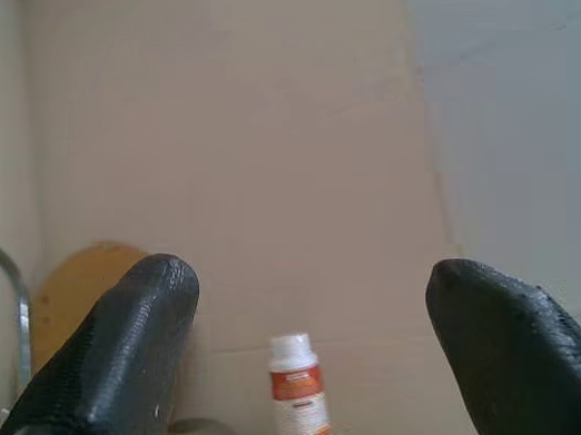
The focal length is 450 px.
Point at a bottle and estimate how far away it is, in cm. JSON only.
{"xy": [298, 411], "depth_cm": 41.6}
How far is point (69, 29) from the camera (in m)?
0.806
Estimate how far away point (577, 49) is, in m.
0.383
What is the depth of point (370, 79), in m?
0.468
